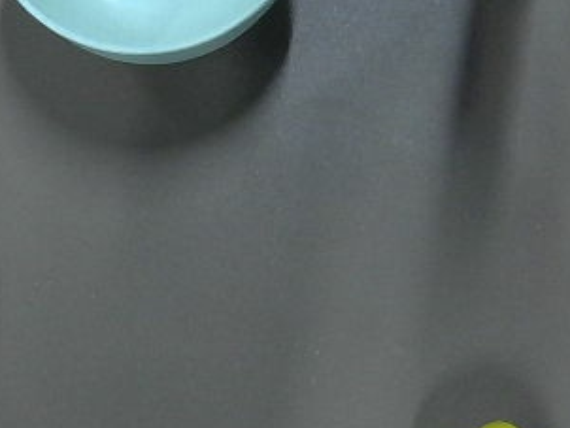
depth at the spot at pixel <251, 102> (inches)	15.7
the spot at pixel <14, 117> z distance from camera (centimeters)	39.7
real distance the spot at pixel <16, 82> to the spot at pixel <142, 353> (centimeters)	13.8
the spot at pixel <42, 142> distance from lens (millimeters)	395
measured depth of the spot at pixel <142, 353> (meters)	0.375
